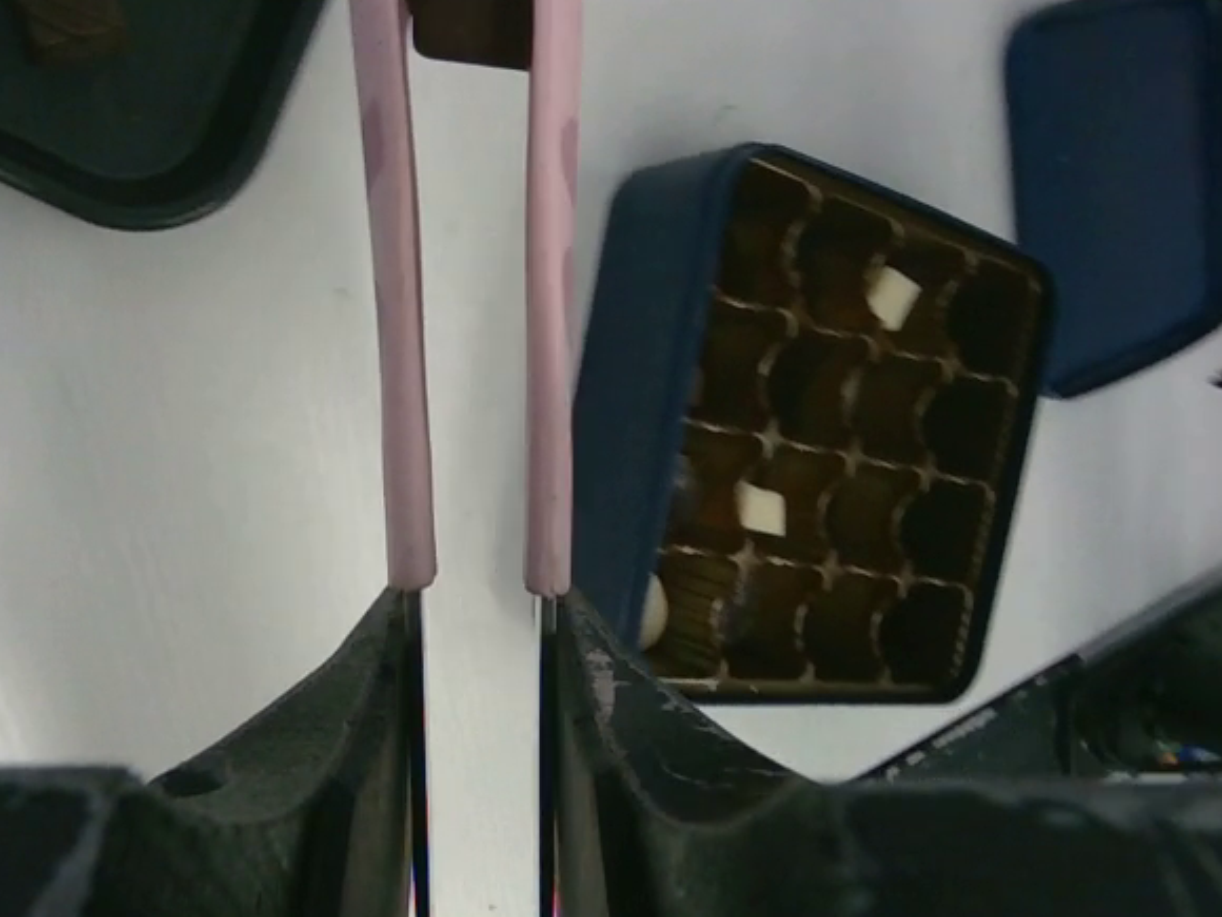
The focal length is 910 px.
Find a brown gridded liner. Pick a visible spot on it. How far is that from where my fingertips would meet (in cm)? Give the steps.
Where the fingertips would meet: at (482, 591), depth ≈ 14.9 cm
Brown gridded liner: at (850, 412), depth ≈ 34.4 cm
Forward = object depth - fingertip depth = 34.4 - 14.9 = 19.5 cm
Right of the fingertips ≈ 13.6 cm
Down from the fingertips ≈ -4.3 cm
Total distance = √(forward² + right² + down²) = √(19.5² + 13.6² + (-4.3)²) = 24.2 cm
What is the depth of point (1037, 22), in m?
0.415
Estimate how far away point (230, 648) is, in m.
0.285
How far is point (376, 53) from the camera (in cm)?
11.2
